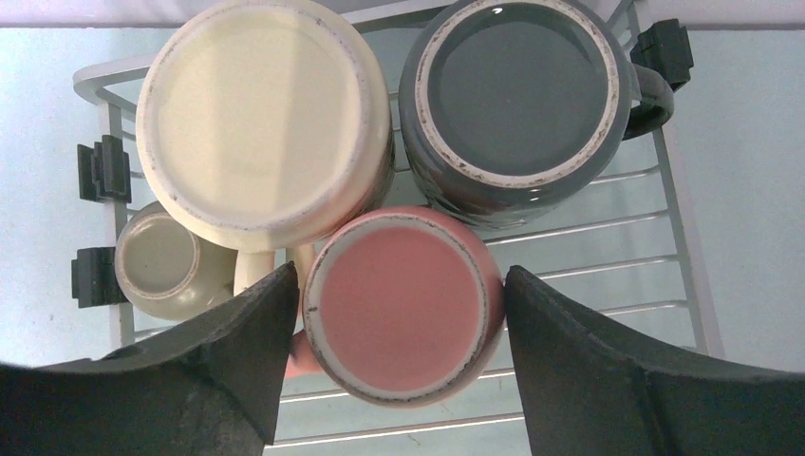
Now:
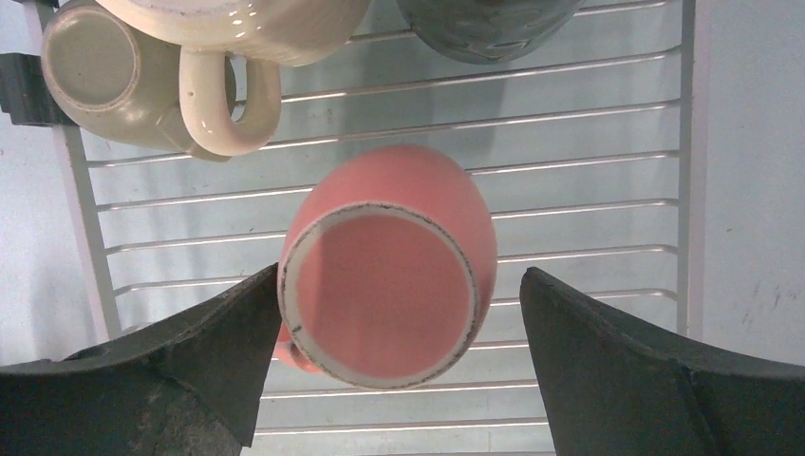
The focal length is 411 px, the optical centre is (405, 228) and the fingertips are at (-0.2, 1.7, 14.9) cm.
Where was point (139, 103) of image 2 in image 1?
[194, 287]
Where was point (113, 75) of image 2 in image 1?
[175, 267]
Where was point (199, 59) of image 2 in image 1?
[253, 258]
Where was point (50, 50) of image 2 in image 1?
[125, 247]
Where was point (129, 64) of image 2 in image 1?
[190, 259]
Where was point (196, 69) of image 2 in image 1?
[249, 267]
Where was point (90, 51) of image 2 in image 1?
[159, 248]
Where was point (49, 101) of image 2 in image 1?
[114, 284]
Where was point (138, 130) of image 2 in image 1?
[189, 309]
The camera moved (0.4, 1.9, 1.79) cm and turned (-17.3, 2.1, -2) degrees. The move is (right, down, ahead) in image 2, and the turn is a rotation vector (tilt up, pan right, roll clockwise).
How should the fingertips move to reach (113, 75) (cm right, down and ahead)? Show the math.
Match in image 1: (175, 267)
Lens distortion: small
Corrected for the turn = (175, 267) rotated by (17.3, -2.1, 2) degrees = (151, 132)
Shift in y = 132 - 75 = 57 px
Pixels from centre = 132 - 228 = -96 px
Depth = (focal length · move down - pixels from centre · move ahead) / shift = (411 · 1.9 - (-96) · 1.79) / 57 = (780.9 - (-171.84)) / 57 = 952.74 / 57 = 16.7 cm
Right of the camera ≈ -12.1 cm
Down from the camera ≈ -6.3 cm
From the fingertips = (right, down, depth) - fingertips = (-12.1, -6.3, 16.7) - (-0.2, 1.7, 14.9) = (-11.9, -8.0, 1.8) cm
Between the fingers? no
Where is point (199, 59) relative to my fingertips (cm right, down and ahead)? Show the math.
Match in image 1: (253, 258)
Lens distortion: small
Corrected for the turn = (253, 258) rotated by (17.3, -2.1, 2) degrees = (232, 126)
Shift in y = 126 - 59 = 67 px
Pixels from centre = 126 - 228 = -102 px
Depth = (focal length · move down - pixels from centre · move ahead) / shift = (411 · 1.9 - (-102) · 1.79) / 67 = (780.9 - (-182.58)) / 67 = 963.48 / 67 = 14.4 cm
Right of the camera = (x - centre x) · depth / focal length = (199 - 405) · 14.4 / 411 = -7.2 cm
Down from the camera = (y - centre y) · depth / focal length = (59 - 228) · 14.4 / 411 = -5.9 cm
From the fingertips = (right, down, depth) - fingertips = (-7.2, -5.9, 14.4) - (-0.2, 1.7, 14.9) = (-7.0, -7.6, -0.5) cm
Between the fingers? no
